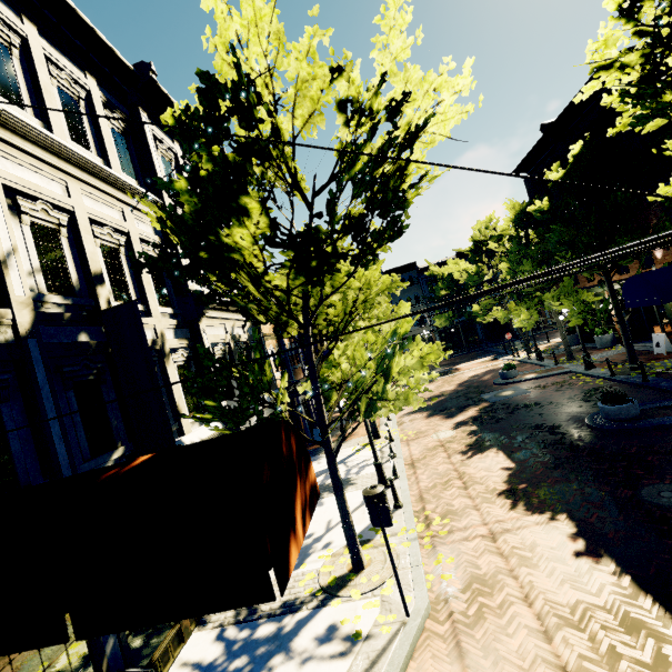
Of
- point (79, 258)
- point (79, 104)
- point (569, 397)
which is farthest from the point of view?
point (569, 397)

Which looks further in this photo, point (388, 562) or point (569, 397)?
point (569, 397)

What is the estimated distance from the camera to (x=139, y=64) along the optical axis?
34.4 ft

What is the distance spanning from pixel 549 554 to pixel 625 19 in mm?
11736

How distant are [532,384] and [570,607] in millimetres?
15309

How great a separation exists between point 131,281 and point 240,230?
466cm

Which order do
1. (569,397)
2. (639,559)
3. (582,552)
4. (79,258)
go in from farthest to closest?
(569,397)
(79,258)
(582,552)
(639,559)

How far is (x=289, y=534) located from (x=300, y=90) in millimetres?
7333

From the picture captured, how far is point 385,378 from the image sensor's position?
5.77 m

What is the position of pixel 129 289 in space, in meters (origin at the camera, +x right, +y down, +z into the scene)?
(-4.94, -1.12, 8.51)

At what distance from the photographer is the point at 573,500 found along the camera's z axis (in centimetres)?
829

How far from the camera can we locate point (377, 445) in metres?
16.0

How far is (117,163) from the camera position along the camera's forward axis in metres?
9.16

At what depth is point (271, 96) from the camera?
694cm

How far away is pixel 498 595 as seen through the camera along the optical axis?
6.24 metres

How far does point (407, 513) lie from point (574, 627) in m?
4.54

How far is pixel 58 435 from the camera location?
18.4 feet

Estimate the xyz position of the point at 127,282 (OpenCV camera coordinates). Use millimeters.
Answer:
(-4997, -1283, 8513)

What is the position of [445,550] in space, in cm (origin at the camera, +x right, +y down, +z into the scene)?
(242, 471, 783)

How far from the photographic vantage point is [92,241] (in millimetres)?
7512

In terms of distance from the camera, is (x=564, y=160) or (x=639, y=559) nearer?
(x=639, y=559)

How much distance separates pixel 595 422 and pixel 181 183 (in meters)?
13.7

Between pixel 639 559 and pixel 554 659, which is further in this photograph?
pixel 639 559
